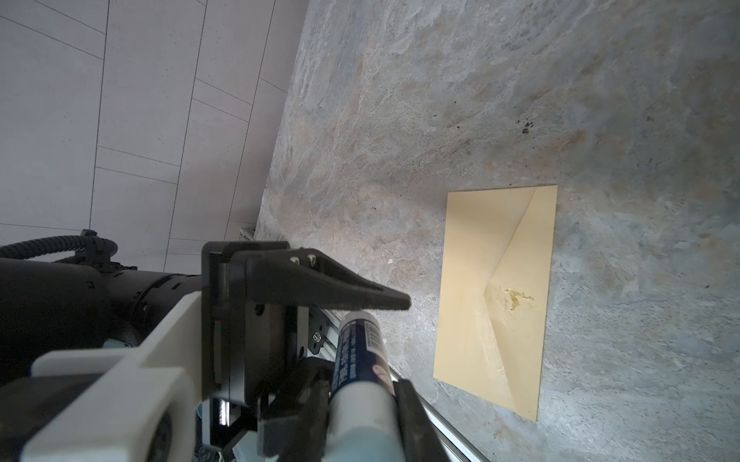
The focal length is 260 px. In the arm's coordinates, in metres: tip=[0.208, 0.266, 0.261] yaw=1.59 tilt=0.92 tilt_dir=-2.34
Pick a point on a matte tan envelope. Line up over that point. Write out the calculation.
Matte tan envelope: at (496, 295)
Where the gripper would land: (353, 397)
Gap right in the image ~ -0.012 m, ignoring height (the point only appears right of the landing spot because of the viewpoint)
Gap up in the image ~ 0.026 m
Image right, in the arm's axes = (cos(yaw), sin(yaw)) = (cos(1.59), sin(1.59)) = (-0.019, 1.000)
Image up, in the arm's axes = (-sin(yaw), cos(yaw)) = (-1.000, -0.019)
Move = gap right * image right + gap up * image up = -0.012 * (-0.019, 1.000) + 0.026 * (-1.000, -0.019) = (-0.026, -0.012) m
New position = tip + move = (0.208, 0.266) + (-0.026, -0.012) = (0.182, 0.254) m
Length of the move = sqrt((-0.026)**2 + (-0.012)**2) = 0.029 m
Already lined up (within 0.02 m)? 0.029 >= 0.02, so no
